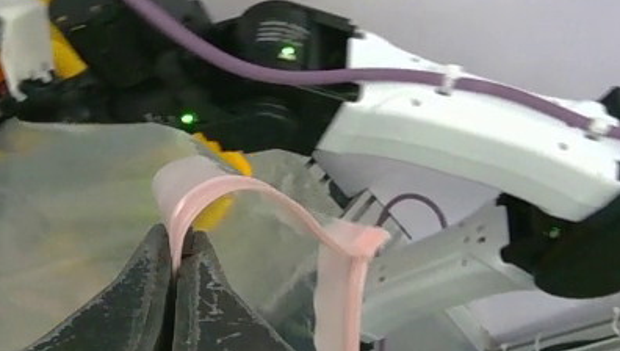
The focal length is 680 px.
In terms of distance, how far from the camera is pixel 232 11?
36.64 inches

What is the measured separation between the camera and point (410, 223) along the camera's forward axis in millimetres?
976

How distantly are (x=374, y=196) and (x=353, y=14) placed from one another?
0.268 metres

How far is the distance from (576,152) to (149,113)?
25.3cm

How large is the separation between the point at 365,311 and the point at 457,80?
0.266m

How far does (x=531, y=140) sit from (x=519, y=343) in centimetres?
61.1

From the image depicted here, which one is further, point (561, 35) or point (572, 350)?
point (572, 350)

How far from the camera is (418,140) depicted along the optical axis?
40.9cm

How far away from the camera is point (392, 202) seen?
0.970 m

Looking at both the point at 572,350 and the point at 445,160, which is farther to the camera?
the point at 572,350

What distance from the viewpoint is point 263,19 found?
1.260 ft

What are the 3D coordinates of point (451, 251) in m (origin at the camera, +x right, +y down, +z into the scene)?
(0.108, 0.059, 0.548)

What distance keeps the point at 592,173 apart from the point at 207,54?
0.770ft

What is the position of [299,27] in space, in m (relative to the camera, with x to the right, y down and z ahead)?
(-0.007, -0.084, 0.385)

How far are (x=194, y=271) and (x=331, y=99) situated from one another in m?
0.278

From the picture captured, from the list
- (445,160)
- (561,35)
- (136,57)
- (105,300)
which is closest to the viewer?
(105,300)

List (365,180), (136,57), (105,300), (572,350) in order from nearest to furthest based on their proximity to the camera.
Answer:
(105,300)
(136,57)
(572,350)
(365,180)

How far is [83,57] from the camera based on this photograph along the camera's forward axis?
1.203 ft

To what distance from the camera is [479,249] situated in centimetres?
52.5

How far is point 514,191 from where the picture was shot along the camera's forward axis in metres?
0.437

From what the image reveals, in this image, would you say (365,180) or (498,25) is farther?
(365,180)

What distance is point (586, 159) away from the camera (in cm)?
42.1

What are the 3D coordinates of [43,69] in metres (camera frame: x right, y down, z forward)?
(-0.180, -0.071, 0.434)
